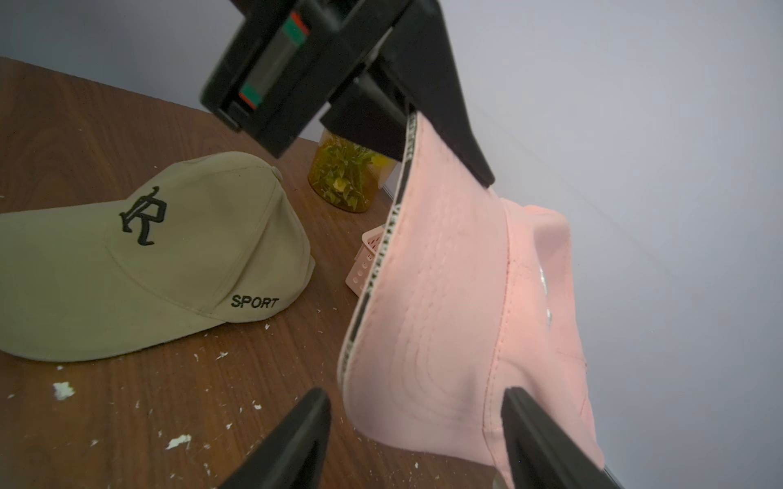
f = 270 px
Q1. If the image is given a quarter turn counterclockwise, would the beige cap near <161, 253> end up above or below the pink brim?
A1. below

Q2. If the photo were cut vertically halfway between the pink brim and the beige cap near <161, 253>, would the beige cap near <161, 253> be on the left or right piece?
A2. left

